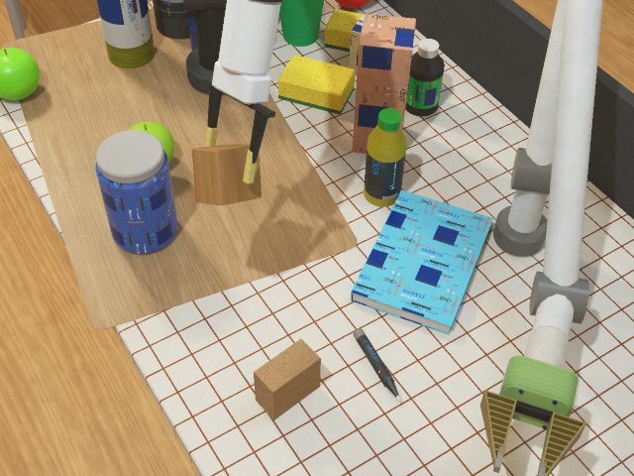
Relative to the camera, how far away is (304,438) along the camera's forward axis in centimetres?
100.8

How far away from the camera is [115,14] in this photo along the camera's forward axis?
134.7 cm

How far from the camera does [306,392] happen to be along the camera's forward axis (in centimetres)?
103.5

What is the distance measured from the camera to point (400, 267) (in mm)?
1148

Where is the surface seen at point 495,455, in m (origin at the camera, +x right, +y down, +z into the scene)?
(0.172, 0.209, 0.852)

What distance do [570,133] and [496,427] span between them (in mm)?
340

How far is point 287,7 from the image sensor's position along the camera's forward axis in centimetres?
140.8

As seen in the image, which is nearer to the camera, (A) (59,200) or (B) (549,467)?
(B) (549,467)

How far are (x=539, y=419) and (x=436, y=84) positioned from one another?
587 millimetres

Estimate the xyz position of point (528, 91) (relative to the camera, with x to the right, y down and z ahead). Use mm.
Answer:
(315, -217, 1319)

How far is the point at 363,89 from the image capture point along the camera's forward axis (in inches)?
47.90

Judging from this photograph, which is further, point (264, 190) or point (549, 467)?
point (264, 190)

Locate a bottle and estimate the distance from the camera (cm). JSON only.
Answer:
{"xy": [425, 79], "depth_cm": 130.9}

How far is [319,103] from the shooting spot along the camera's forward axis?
53.56 inches

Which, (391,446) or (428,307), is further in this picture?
(428,307)

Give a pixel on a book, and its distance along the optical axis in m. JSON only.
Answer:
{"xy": [422, 262], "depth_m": 1.153}

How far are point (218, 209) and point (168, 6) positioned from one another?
401 millimetres

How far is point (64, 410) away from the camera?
2.04 meters

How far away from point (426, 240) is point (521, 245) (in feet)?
0.41
